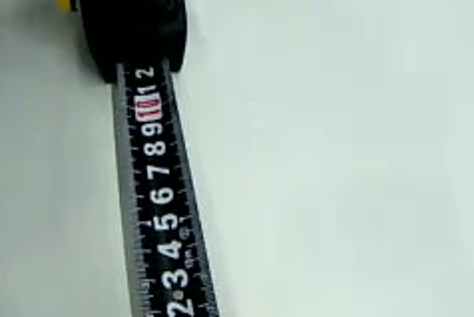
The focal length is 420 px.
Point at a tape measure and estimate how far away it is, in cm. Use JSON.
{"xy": [172, 288], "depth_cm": 12.6}
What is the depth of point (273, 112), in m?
0.178
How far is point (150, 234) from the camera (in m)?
0.138
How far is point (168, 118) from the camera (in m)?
0.164
